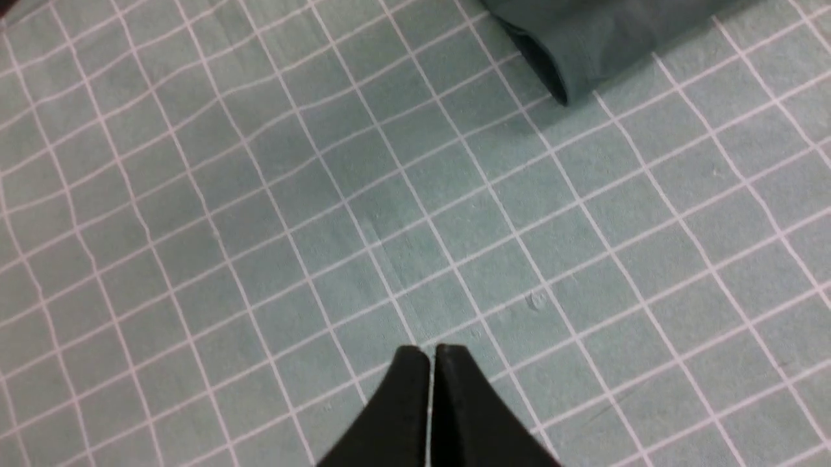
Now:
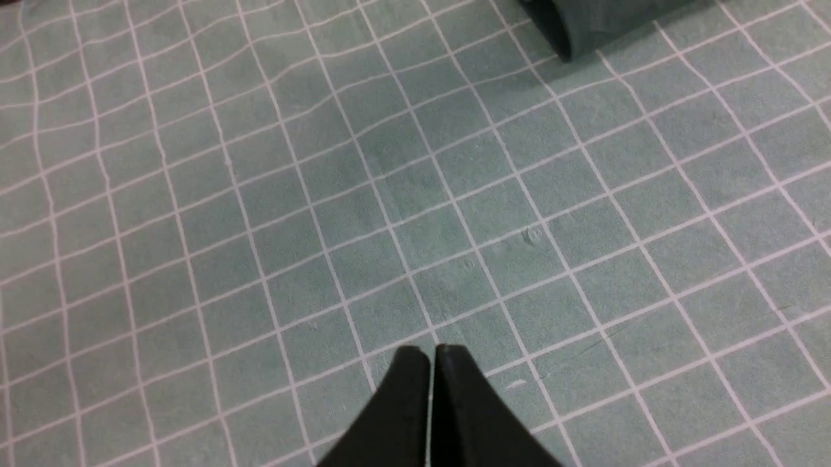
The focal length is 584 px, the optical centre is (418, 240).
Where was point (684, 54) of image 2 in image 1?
[683, 89]
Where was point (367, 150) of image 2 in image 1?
[359, 214]
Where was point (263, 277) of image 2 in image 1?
[271, 358]
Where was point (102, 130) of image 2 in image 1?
[76, 206]
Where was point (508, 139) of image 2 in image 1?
[505, 197]
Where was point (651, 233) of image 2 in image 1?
[654, 292]
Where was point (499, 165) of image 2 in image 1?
[498, 226]
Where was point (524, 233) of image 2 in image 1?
[528, 298]
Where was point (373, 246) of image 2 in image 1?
[378, 319]
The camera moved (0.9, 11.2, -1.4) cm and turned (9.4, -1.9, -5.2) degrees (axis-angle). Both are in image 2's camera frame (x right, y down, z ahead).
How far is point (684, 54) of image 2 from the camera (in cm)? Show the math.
In image 1: (683, 89)
Lens distortion: small
Corrected for the turn = (683, 89) rotated by (-9.4, 1.9, 5.2) degrees = (708, 211)
Shift in y = 211 - 54 = 157 px
Pixels from centre = 211 - 240 = -29 px
Depth = (focal length * move down - pixels from centre * move ahead) / shift = (584 * 11.2 - (-29) * (-1.4)) / 157 = (6540.8 - 40.6) / 157 = 6500.2 / 157 = 41.4 cm
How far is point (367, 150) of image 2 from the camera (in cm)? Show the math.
In image 1: (359, 214)
Lens distortion: small
Corrected for the turn = (359, 214) rotated by (-9.4, 1.9, 5.2) degrees = (376, 306)
Shift in y = 306 - 150 = 156 px
Pixels from centre = 306 - 240 = 66 px
Depth = (focal length * move down - pixels from centre * move ahead) / shift = (584 * 11.2 - 66 * (-1.4)) / 156 = (6540.8 - (-92.4)) / 156 = 6633.2 / 156 = 42.5 cm
